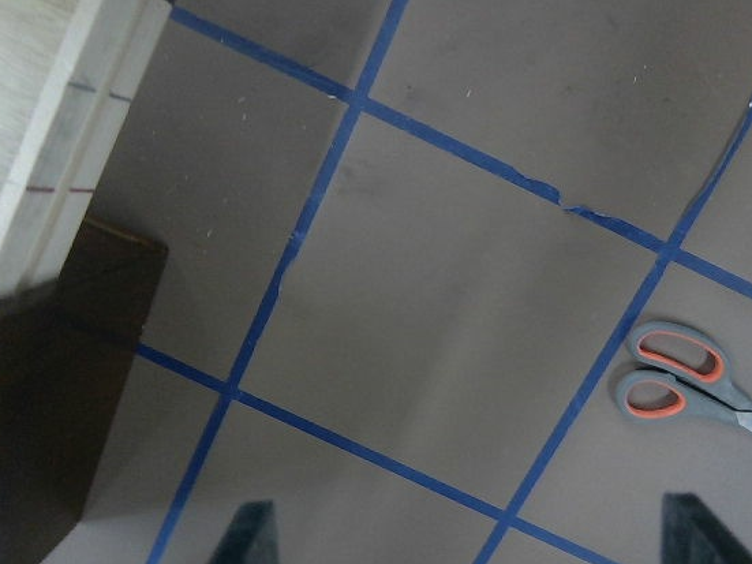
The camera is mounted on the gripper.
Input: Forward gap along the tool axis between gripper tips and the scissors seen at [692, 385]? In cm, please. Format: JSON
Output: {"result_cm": 29.7}
